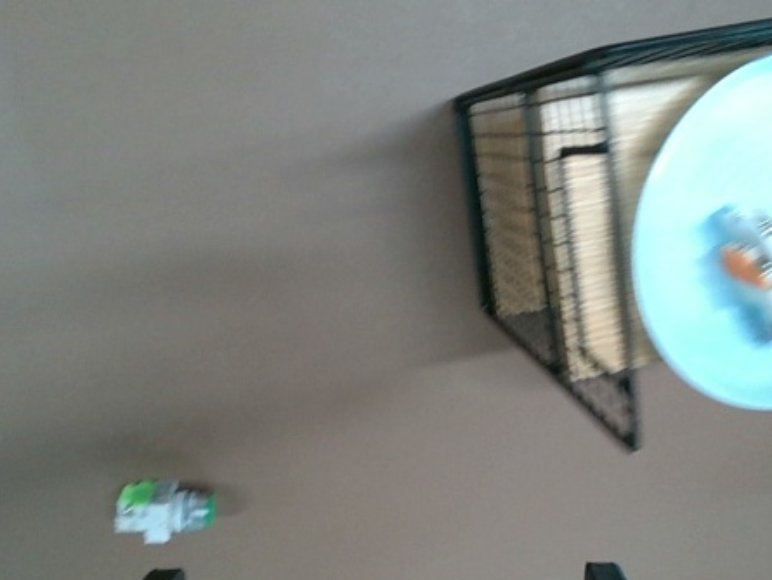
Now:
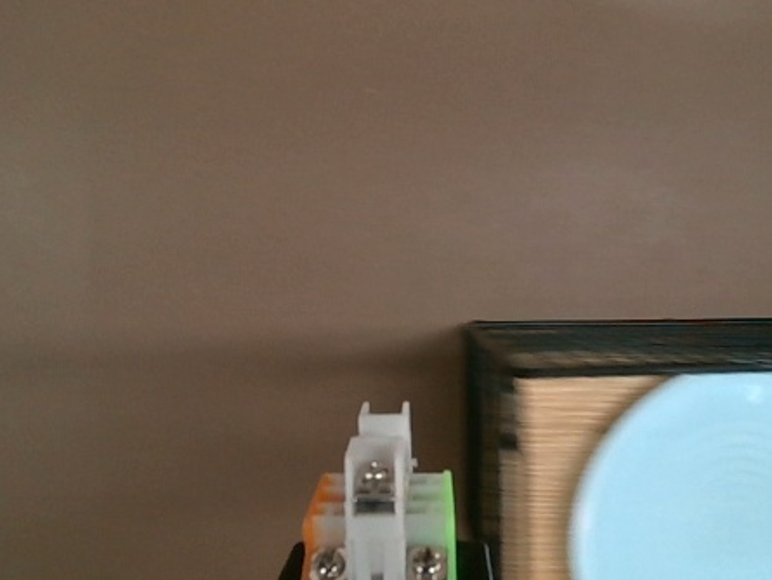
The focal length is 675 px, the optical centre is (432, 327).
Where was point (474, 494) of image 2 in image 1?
[492, 276]
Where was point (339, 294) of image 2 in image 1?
[312, 83]
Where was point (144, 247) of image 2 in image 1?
[74, 61]
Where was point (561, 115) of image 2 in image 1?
out of view
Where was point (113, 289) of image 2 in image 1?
[49, 118]
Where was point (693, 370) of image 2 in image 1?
[742, 59]
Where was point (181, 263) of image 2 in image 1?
[122, 74]
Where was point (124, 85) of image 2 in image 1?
out of view
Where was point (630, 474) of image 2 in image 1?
[687, 186]
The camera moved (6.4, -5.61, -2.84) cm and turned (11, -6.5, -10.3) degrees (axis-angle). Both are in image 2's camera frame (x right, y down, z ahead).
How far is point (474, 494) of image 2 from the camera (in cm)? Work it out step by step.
In image 1: (492, 276)
Lens distortion: small
Without the rotation = (492, 276) rotated by (-11, 6.5, 10.3) degrees = (567, 425)
Parallax in x = 567 - 474 = 93 px
Pixels from centre = 567 - 432 = 135 px
Depth = (focal length × move right - pixels from centre × move ahead) / parallax = (675 × 6.4 - 135 × (-2.84)) / 93 = (4320 - (-383.4)) / 93 = 4703.4 / 93 = 50.6 cm
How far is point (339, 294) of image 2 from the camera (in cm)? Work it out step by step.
In image 1: (312, 83)
Lens distortion: small
Without the rotation = (312, 83) rotated by (-11, 6.5, 10.3) degrees = (425, 213)
Parallax in x = 425 - 339 = 86 px
Pixels from centre = 425 - 432 = -7 px
Depth = (focal length × move right - pixels from centre × move ahead) / parallax = (675 × 6.4 - (-7) × (-2.84)) / 86 = (4320 - 19.88) / 86 = 4300.12 / 86 = 50.0 cm
